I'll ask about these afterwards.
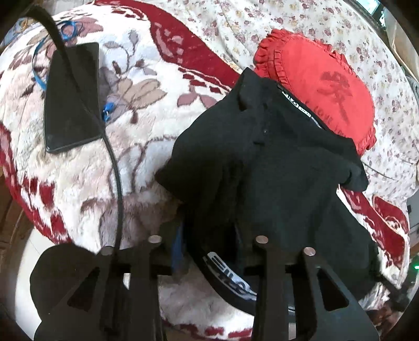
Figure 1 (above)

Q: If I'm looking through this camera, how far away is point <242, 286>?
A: 8.3 cm
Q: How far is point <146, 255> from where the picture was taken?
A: 6.4 cm
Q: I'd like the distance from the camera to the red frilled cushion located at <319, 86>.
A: 25.2 cm
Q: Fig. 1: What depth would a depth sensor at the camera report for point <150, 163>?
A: 14.4 cm
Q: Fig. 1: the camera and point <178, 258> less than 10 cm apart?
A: yes
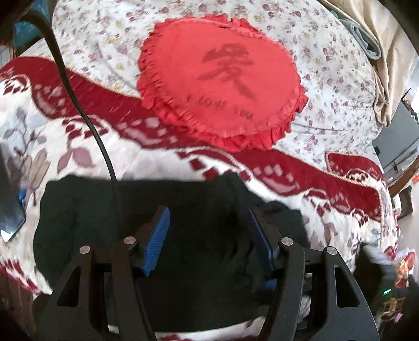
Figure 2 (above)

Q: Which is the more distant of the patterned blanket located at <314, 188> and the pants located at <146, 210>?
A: the patterned blanket
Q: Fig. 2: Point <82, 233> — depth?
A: 12.0 cm
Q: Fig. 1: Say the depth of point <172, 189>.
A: 12.9 cm
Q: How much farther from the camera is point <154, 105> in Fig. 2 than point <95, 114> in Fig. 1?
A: 15.6 cm
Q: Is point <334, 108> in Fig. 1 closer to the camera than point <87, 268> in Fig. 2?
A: no
